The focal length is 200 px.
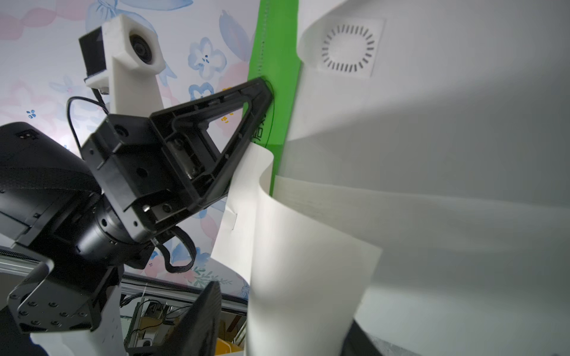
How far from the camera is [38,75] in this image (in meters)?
0.36

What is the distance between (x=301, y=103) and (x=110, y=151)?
0.357 ft

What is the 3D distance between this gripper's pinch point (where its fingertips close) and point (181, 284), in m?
0.67

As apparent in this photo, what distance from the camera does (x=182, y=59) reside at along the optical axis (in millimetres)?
404

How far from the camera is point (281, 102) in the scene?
0.393ft

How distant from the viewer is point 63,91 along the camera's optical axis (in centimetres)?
38.0

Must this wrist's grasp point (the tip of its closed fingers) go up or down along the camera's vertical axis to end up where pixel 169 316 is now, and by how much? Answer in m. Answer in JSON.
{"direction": "down", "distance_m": 0.372}

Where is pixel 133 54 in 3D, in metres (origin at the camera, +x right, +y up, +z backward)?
(-0.098, 0.081, -0.140)

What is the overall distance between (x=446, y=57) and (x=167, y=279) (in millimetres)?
748

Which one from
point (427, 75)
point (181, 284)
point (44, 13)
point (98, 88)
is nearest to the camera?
point (427, 75)

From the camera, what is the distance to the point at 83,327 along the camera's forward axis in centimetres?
19.1

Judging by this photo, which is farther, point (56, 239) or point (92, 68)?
point (56, 239)

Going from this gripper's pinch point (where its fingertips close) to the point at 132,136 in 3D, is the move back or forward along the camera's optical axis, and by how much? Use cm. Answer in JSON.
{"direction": "forward", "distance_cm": 2.0}

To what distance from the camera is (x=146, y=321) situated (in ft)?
2.11

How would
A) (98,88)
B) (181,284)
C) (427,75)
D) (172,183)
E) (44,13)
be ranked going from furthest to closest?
(181,284)
(44,13)
(98,88)
(172,183)
(427,75)

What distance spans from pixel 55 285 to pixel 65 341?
7.6 cm

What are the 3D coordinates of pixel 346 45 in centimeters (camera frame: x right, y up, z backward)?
(3.4, 5.6, -9.1)

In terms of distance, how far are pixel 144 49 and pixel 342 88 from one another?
5.98 inches

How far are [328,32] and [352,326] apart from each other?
0.361ft

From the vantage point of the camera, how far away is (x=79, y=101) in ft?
1.28

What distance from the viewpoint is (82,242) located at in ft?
0.53

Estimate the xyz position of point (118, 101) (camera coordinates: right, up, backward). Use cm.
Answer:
(-10.7, 5.0, -13.8)

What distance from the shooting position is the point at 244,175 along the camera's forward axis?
0.450 feet

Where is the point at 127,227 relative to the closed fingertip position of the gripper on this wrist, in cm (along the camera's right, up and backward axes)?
(-8.2, 2.5, -1.7)

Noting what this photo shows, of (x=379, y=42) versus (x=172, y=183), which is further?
(x=172, y=183)

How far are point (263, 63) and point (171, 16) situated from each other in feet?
1.27

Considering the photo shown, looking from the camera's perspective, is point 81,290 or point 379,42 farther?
point 81,290
